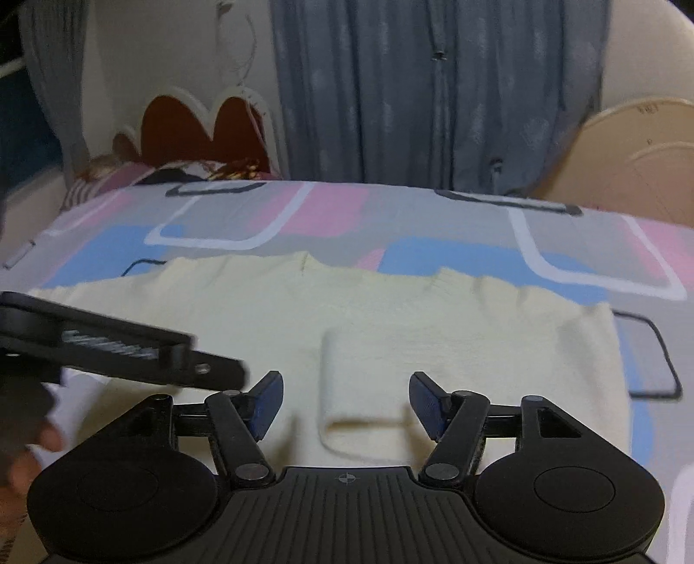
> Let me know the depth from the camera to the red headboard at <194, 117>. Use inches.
55.0
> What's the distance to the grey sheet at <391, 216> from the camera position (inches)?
16.6
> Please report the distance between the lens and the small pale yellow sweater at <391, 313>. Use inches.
10.6
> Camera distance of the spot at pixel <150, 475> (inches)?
1.9
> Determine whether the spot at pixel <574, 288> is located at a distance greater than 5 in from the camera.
yes
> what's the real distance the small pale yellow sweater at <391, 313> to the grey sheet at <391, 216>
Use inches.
7.8
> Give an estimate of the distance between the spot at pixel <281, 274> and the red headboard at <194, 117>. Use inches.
62.4
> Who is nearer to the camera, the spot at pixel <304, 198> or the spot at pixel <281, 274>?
spot at pixel <281, 274>
